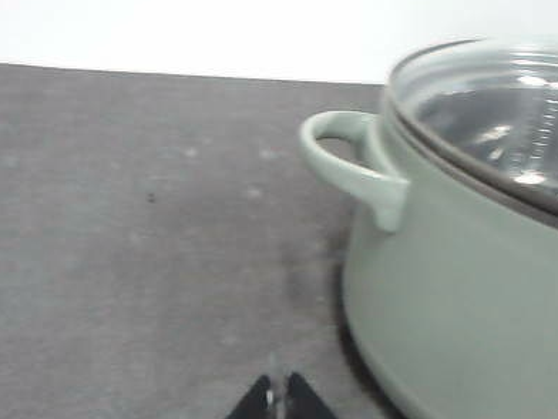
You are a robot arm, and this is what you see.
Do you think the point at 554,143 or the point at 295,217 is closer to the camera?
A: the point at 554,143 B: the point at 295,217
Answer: A: the point at 554,143
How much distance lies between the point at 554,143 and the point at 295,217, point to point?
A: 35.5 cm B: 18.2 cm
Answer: B: 18.2 cm
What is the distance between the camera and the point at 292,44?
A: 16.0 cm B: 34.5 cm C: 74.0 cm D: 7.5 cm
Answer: C: 74.0 cm
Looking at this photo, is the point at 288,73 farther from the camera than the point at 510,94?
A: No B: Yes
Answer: B: Yes
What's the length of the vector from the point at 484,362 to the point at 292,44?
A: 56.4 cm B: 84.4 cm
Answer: A: 56.4 cm
